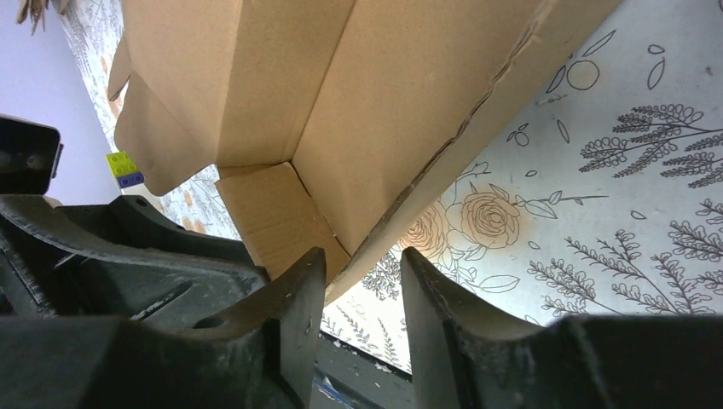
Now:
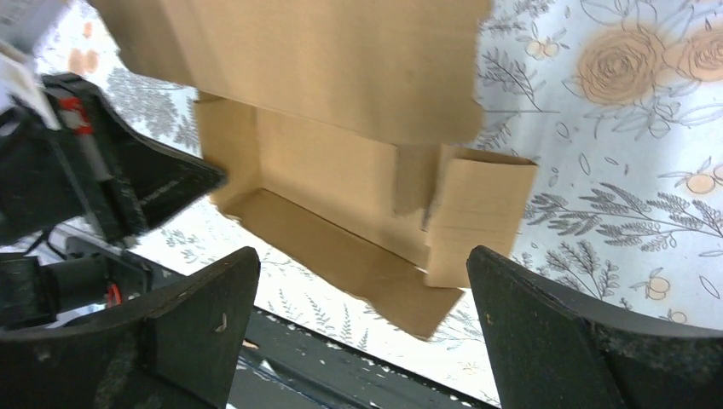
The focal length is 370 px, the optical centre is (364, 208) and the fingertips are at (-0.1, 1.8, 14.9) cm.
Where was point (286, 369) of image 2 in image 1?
[349, 389]
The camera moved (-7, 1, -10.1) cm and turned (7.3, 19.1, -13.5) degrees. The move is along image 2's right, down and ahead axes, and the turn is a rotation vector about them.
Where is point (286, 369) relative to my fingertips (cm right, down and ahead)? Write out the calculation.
Match in image 1: (349, 389)
Lens distortion: small
With the camera's turn undone = (349, 389) rotated by (-7.3, -19.1, 13.5) degrees = (155, 447)
Disparity in x = 155 - 286 = -131 px
Pixels from centre = 155 - 364 = -209 px
Depth = (focal length × move right - pixels from centre × move ahead) / disparity = (370 × (-7) - (-209) × (-10.1)) / (-131) = (-2590 - 2110.9) / (-131) = -4700.9 / (-131) = 35.9 cm
Right of the camera = (x - centre x) × depth / focal length = (286 - 364) × 35.9 / 370 = -7.6 cm
Down from the camera = (y - centre y) × depth / focal length = (369 - 208) × 35.9 / 370 = 15.6 cm
From the fingertips = (right, down, depth) - fingertips = (-7.6, 15.6, 35.9) - (-0.1, 1.8, 14.9) = (-7.5, 13.8, 21.0) cm
Between the fingers? no
